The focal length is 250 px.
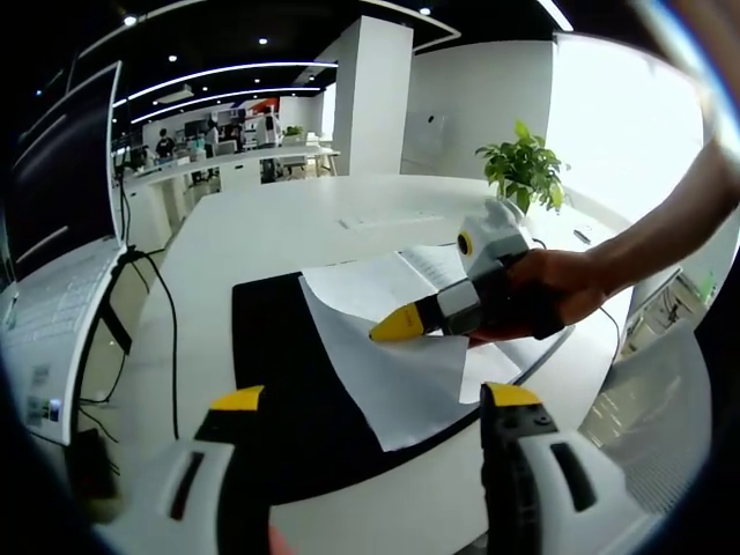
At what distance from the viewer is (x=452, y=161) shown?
9.338 ft

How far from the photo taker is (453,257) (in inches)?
18.03

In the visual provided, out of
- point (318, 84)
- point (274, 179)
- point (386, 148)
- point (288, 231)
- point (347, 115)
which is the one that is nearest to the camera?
point (288, 231)

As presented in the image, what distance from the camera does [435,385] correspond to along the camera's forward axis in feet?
0.760

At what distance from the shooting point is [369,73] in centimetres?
206.7

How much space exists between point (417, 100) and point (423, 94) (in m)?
0.147

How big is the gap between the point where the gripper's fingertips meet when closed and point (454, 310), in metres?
0.103

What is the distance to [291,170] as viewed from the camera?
3.904m

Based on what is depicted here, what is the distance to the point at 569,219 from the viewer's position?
1005mm

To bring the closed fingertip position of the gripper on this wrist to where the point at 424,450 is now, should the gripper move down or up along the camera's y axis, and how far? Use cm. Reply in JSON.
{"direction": "down", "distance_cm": 9.6}

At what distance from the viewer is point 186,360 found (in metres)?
0.222

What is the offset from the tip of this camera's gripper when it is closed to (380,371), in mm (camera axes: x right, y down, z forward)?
(4, 42, 131)

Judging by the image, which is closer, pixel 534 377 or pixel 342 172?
pixel 534 377

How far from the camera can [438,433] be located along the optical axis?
0.189 metres

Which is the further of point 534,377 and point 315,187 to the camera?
point 315,187

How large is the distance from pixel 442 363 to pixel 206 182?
5598 mm

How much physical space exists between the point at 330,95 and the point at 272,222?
6.813 metres

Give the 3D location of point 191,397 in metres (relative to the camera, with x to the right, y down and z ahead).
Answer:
(-0.198, 0.130, 0.185)

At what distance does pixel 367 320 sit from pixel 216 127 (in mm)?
5129

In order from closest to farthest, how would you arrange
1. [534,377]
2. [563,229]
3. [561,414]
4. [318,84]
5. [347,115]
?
[561,414], [534,377], [563,229], [347,115], [318,84]

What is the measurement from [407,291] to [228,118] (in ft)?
17.008

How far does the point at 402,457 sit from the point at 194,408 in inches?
8.38

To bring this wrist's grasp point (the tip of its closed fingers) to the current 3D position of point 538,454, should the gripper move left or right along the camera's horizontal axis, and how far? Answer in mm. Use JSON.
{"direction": "right", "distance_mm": 46}

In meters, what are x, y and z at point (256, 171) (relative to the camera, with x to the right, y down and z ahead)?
(-1.108, -0.990, 1.948)

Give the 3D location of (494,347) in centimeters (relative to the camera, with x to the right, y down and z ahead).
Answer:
(15.0, 8.8, 27.1)

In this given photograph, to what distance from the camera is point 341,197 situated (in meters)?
0.771

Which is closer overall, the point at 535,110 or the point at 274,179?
the point at 535,110
